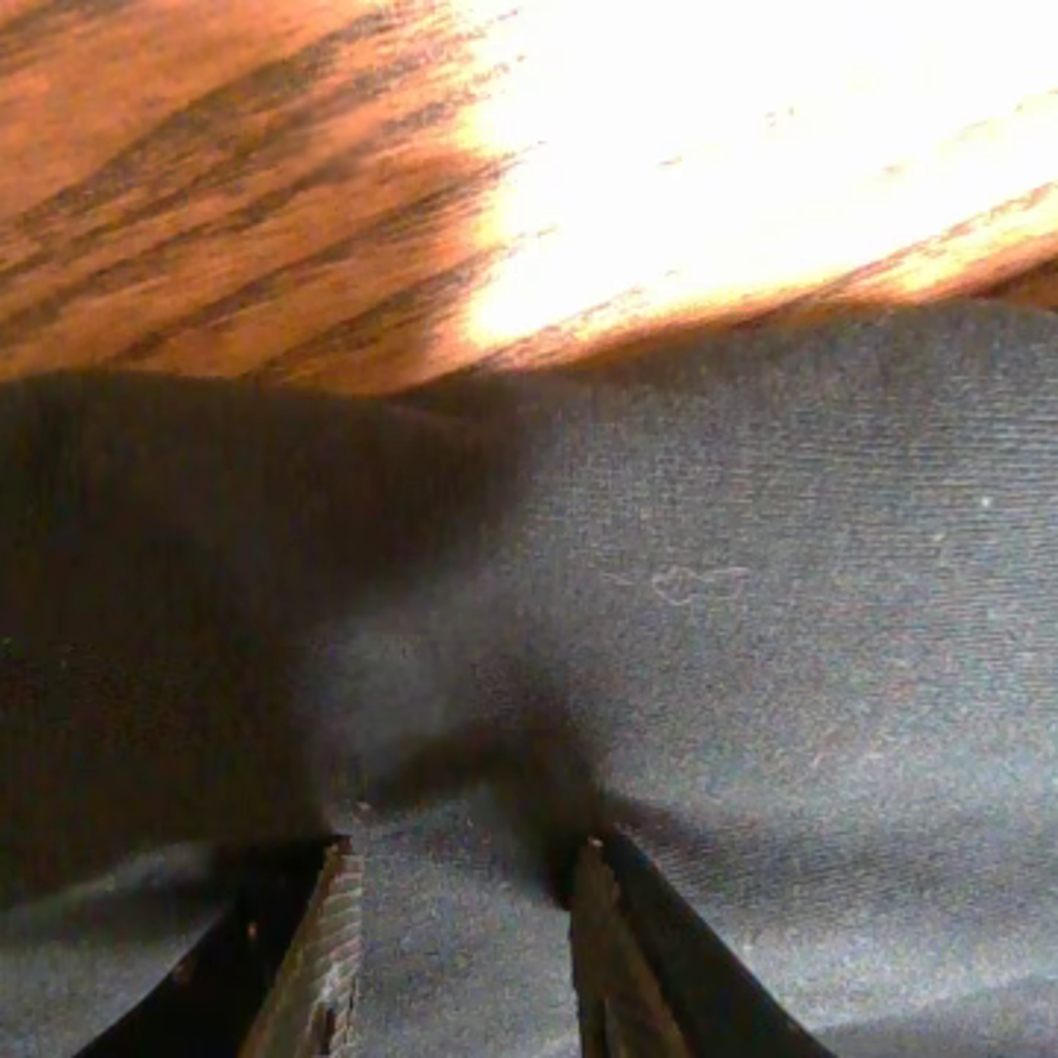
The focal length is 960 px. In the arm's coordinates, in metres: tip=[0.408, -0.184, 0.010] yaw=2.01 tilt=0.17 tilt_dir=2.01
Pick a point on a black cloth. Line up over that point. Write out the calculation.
Black cloth: at (853, 592)
Spot straight below the gripper: (459, 851)
Error right in the image: about 0.038 m
Error up in the image: about 0.027 m
Image right, in the arm's axes = (cos(yaw), sin(yaw)) = (cos(2.01), sin(2.01)) = (-0.425, 0.905)
Image up, in the arm's axes = (-sin(yaw), cos(yaw)) = (-0.905, -0.425)
Move = error right * image right + error up * image up = 0.038 * (-0.425, 0.905) + 0.027 * (-0.905, -0.425) = (-0.041, 0.023) m
Target = tip + move = (0.408, -0.184) + (-0.041, 0.023) = (0.367, -0.161) m
Length of the move = sqrt((-0.041)^2 + 0.023^2) = 0.047 m
Lined up before moving (within 0.02 m)? 0.047 >= 0.02, so no
